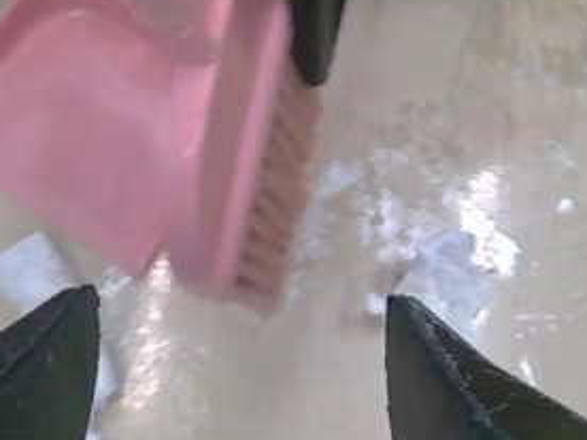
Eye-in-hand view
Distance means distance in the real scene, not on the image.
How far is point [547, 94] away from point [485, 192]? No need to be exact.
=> 8 cm
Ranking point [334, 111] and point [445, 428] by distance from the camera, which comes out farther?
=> point [334, 111]
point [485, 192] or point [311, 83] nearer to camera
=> point [311, 83]
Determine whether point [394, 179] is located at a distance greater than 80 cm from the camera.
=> no
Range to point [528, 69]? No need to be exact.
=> 50 cm
